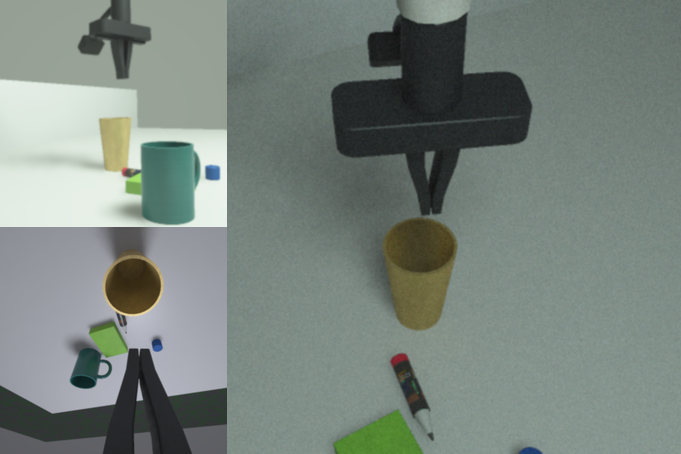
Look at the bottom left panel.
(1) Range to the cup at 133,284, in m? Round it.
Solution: 0.24 metres
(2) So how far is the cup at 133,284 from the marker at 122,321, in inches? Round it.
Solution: 3 inches
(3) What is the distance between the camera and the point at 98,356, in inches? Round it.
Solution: 16 inches
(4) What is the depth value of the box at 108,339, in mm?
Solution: 343 millimetres
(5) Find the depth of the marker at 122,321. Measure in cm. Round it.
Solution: 31 centimetres
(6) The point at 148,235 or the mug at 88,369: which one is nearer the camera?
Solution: the point at 148,235
